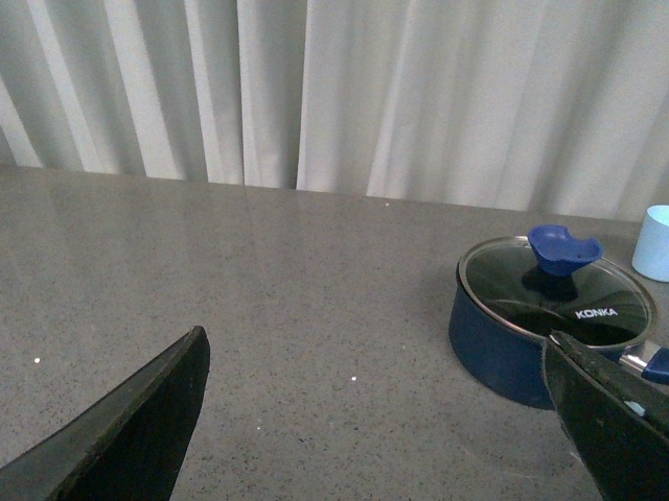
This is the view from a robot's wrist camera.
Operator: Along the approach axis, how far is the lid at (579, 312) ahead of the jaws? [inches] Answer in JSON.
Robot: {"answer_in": 8.2}
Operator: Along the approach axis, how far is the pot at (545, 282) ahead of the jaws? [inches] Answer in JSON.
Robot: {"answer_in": 9.8}
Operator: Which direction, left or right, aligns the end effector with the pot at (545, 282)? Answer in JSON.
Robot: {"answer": "right"}
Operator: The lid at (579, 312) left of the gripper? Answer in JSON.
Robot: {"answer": false}
